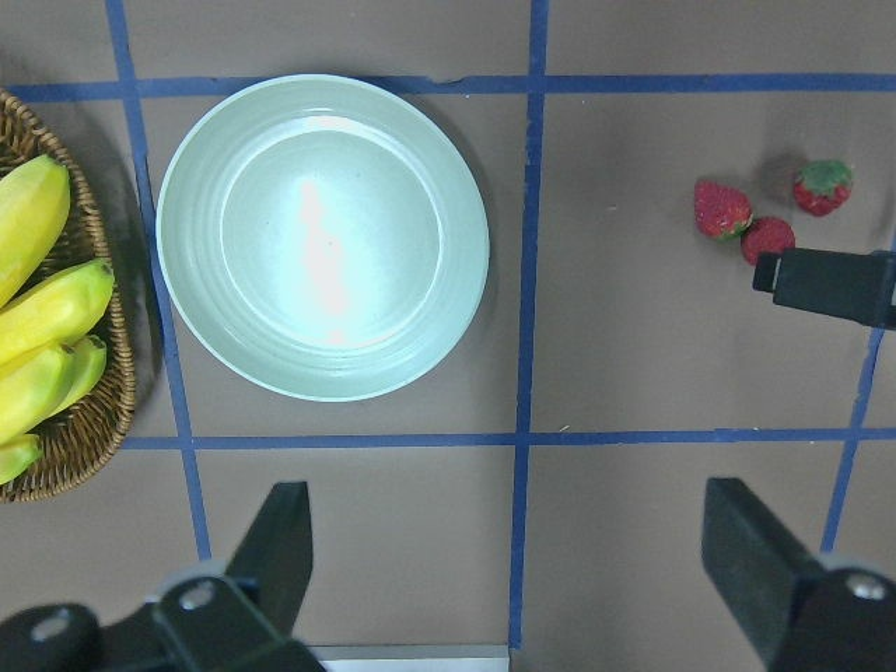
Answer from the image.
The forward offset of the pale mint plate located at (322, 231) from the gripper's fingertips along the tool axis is 26 centimetres.
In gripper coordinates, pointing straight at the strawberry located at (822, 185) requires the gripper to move up.
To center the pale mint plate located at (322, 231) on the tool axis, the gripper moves 10 centimetres left and 5 centimetres up.
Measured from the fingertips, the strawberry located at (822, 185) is 32 centimetres away.
